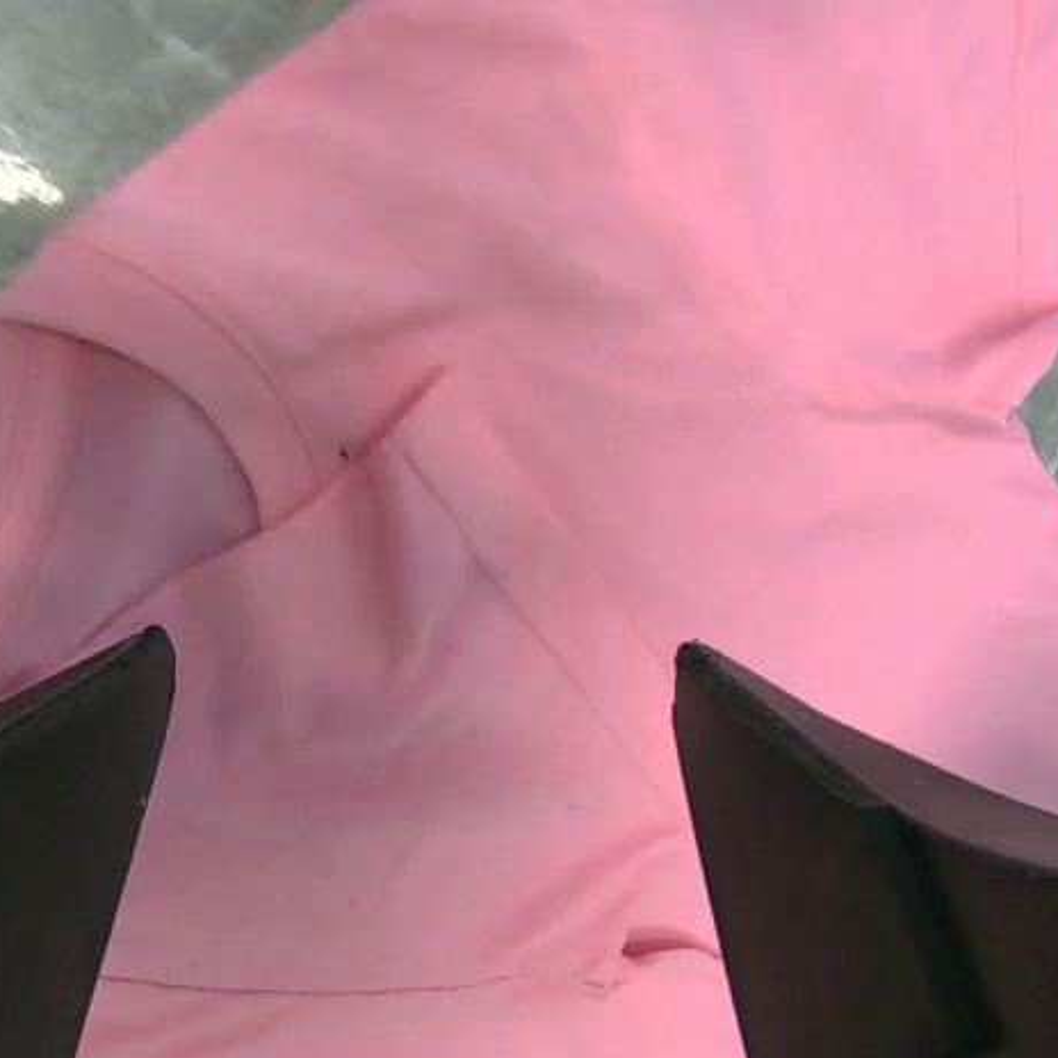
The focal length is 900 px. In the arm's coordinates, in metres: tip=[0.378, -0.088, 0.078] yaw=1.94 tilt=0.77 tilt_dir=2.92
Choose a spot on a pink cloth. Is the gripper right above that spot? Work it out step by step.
Pink cloth: at (541, 343)
Where the gripper would land: (294, 563)
Error right in the picture ≈ 0.063 m
Error up in the picture ≈ 0.050 m
Picture right, in the arm's axes = (cos(yaw), sin(yaw)) = (cos(1.94), sin(1.94)) = (-0.361, 0.933)
Picture up, in the arm's axes = (-sin(yaw), cos(yaw)) = (-0.933, -0.361)
Move = error right × picture right + error up × picture up = 0.063 × (-0.361, 0.933) + 0.050 × (-0.933, -0.361) = (-0.069, 0.041) m
Target = tip + move = (0.378, -0.088) + (-0.069, 0.041) = (0.309, -0.047) m
Distance to move = √((-0.069)² + 0.041²) = 0.080 m
Lined up (within 0.02 m)? 0.080 ≥ 0.02, so no
